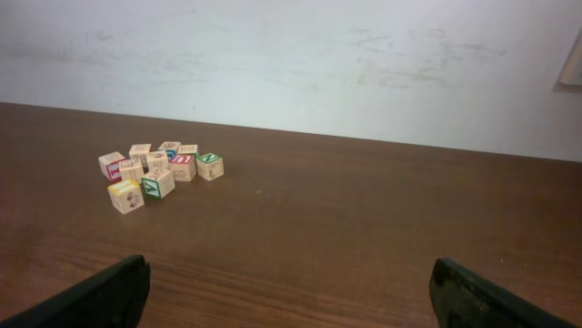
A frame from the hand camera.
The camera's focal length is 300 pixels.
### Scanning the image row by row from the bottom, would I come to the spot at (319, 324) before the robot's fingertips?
yes

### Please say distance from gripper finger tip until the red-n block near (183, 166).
~15.1 inches

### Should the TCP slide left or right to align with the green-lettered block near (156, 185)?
left

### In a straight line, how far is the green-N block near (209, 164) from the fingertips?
~14.9 inches

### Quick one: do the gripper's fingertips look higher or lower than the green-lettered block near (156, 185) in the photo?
lower

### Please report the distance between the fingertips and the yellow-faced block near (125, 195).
~14.0 inches

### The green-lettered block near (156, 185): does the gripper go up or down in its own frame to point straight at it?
down

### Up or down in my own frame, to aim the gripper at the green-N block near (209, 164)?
down

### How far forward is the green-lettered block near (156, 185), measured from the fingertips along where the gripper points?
~11.2 inches

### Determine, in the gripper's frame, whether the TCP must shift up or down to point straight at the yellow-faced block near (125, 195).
down

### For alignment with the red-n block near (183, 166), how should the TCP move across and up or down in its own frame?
left by 6.3 inches and down by 4.6 inches

